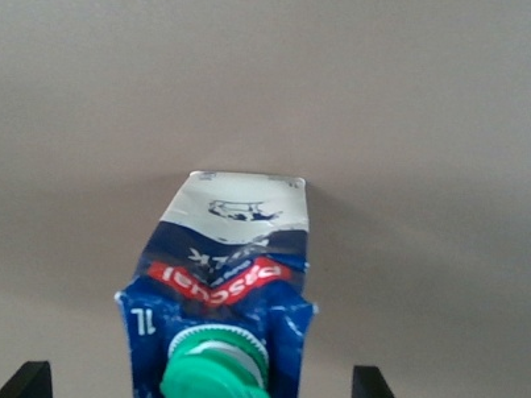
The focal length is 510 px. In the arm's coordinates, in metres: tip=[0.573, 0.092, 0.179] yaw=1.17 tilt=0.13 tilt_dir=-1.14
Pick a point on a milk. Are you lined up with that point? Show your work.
Milk: at (218, 310)
Where the gripper would land: (206, 377)
Gap right in the image ≈ 0.004 m
Gap up in the image ≈ 0.022 m
Image right, in the arm's axes = (cos(yaw), sin(yaw)) = (cos(1.17), sin(1.17)) = (0.390, 0.921)
Image up, in the arm's axes = (-sin(yaw), cos(yaw)) = (-0.921, 0.390)
Move = gap right × image right + gap up × image up = 0.004 × (0.390, 0.921) + 0.022 × (-0.921, 0.390) = (-0.019, 0.012) m
Goal = tip + move = (0.573, 0.092) + (-0.019, 0.012) = (0.554, 0.104) m
Length of the move = √((-0.019)² + 0.012²) = 0.022 m
Lined up (within 0.02 m)? 0.022 ≥ 0.02, so no
